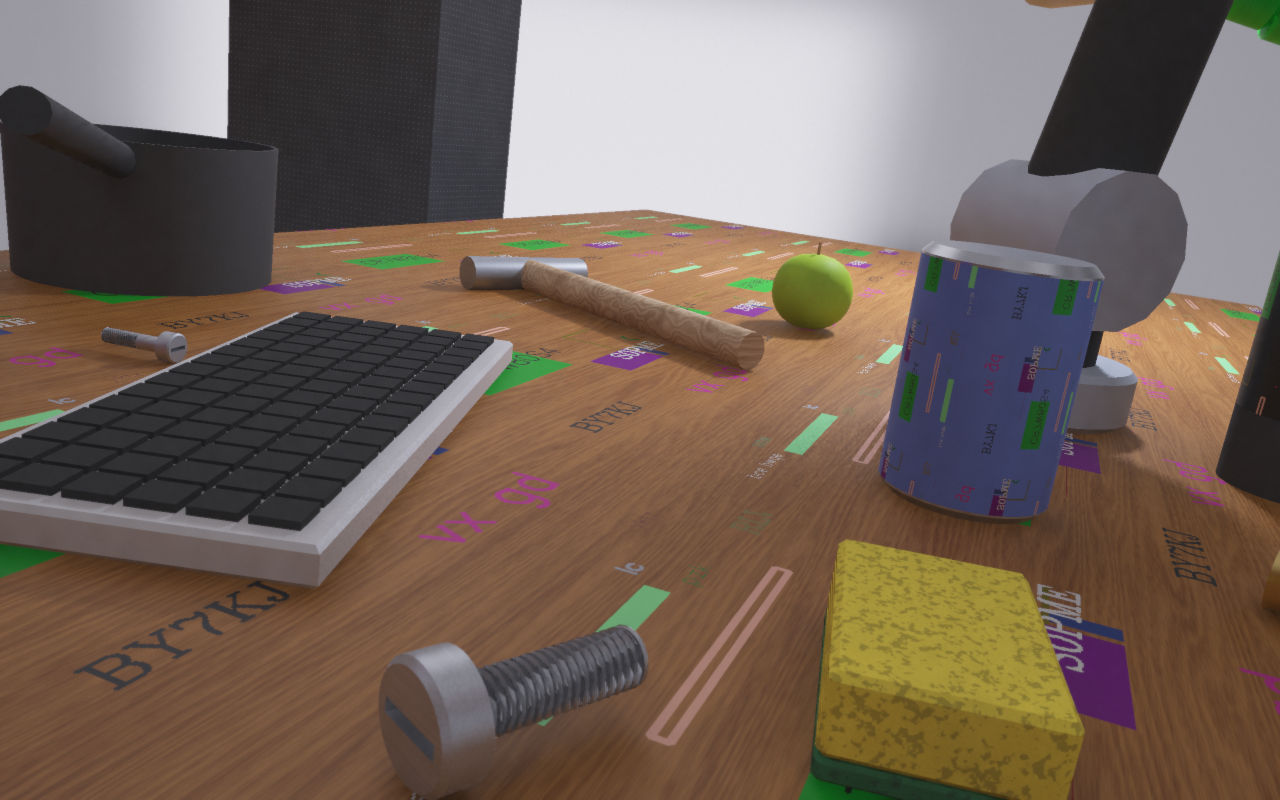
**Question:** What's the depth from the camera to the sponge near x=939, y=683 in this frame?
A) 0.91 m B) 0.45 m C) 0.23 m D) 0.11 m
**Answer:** C

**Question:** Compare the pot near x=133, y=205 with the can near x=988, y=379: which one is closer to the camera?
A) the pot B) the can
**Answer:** B

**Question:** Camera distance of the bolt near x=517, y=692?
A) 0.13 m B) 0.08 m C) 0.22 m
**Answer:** C

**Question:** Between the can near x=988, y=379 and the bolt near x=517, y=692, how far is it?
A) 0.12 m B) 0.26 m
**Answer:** B

